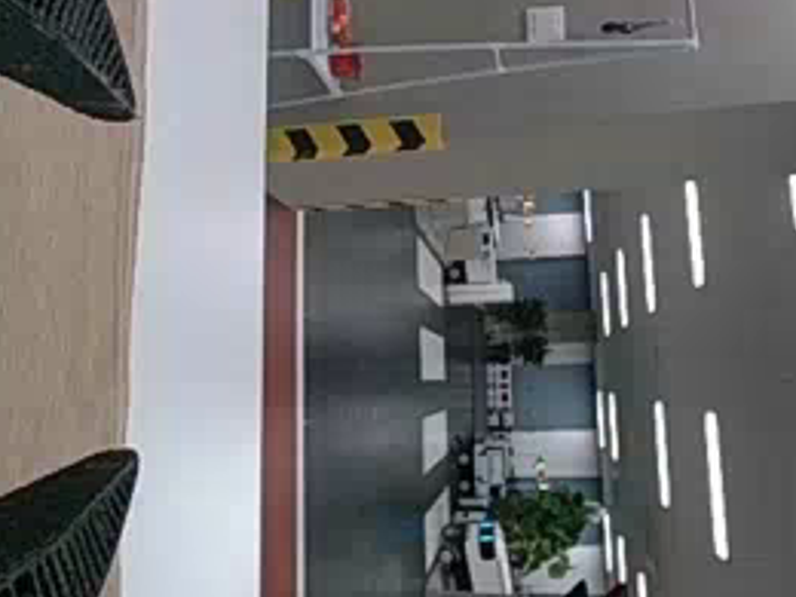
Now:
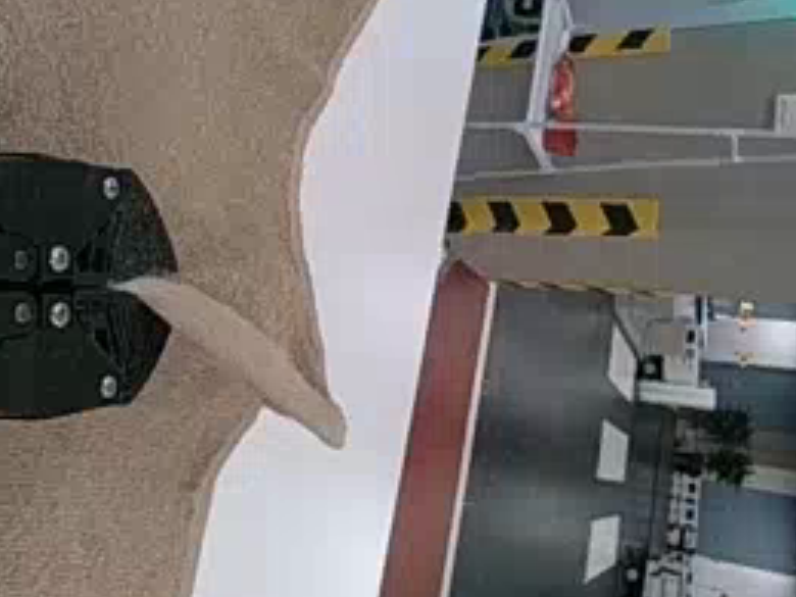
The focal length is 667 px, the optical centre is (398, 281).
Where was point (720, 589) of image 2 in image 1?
[536, 454]
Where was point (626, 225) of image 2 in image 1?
[414, 139]
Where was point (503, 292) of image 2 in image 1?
[311, 219]
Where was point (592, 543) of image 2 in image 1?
[425, 439]
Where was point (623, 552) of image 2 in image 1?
[453, 442]
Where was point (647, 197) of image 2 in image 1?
[430, 112]
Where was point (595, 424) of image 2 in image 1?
[413, 331]
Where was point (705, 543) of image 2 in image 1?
[520, 419]
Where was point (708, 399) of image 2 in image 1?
[507, 293]
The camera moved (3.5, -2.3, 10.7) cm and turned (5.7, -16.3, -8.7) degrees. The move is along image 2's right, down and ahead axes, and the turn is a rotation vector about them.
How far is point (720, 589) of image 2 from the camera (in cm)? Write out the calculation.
Same point in image 1: (536, 454)
Lens distortion: small
Corrected for the turn = (536, 454) rotated by (-5.7, 16.3, 8.7) degrees = (722, 587)
Parallax in x = 722 − 720 = 2 px, too small to triangulate
Depth ≈ 1080.5 cm
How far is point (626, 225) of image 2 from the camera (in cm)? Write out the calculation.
Same point in image 1: (414, 139)
Lens distortion: small
Corrected for the turn = (414, 139) rotated by (-5.7, 16.3, 8.7) degrees = (626, 221)
Parallax in y = 221 − 225 = -4 px, too small to triangulate
Depth ≈ 207.0 cm
